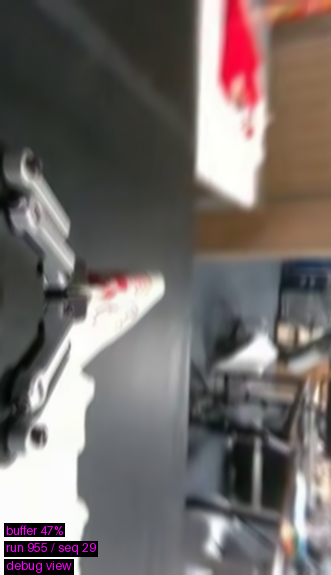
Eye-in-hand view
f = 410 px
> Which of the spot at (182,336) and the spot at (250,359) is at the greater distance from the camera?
spot at (250,359)
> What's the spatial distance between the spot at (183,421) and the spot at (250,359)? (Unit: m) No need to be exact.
2.80
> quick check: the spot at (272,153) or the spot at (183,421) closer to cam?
spot at (183,421)
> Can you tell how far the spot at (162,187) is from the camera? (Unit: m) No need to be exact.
0.51
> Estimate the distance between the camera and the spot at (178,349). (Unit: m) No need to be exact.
0.57
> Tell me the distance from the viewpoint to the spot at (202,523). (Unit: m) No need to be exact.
2.64
